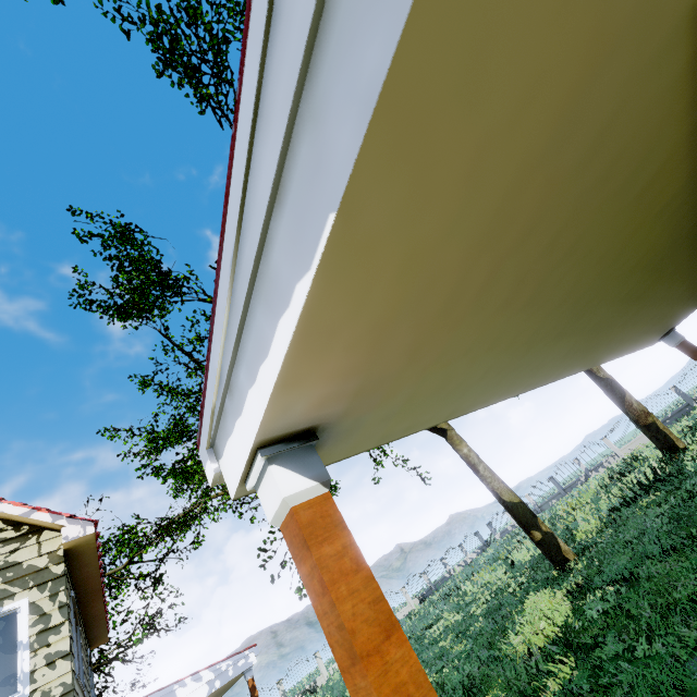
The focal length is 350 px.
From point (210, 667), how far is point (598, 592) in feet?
28.7

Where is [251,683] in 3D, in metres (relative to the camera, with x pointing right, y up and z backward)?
(-2.17, -7.44, -7.74)

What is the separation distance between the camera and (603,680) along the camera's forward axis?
4.85m

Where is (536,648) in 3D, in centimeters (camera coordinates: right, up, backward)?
(363, -580, -674)

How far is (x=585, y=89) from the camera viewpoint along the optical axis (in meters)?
0.70

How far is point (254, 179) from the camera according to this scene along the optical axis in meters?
0.80

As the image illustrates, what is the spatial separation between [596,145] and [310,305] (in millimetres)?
806

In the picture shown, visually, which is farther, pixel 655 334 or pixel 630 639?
pixel 630 639

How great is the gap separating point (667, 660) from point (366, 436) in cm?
619

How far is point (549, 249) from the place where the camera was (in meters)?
1.12

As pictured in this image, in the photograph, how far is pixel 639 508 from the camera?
1173cm

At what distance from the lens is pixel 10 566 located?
6191 millimetres

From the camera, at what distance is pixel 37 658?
5.54m

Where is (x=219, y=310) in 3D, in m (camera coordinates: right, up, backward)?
(-0.38, 0.11, -1.03)

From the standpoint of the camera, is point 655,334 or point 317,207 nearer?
point 317,207

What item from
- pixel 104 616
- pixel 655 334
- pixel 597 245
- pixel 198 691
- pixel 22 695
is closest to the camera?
pixel 597 245

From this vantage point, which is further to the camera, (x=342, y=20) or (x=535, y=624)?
(x=535, y=624)

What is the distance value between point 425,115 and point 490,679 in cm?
1039

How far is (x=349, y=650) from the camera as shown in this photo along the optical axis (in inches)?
31.6

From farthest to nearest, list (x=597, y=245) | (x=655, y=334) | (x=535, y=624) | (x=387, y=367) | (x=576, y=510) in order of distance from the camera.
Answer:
(x=576, y=510), (x=535, y=624), (x=655, y=334), (x=597, y=245), (x=387, y=367)

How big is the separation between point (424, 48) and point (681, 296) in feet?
12.9

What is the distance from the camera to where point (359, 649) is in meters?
0.78

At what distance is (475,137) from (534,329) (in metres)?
1.18
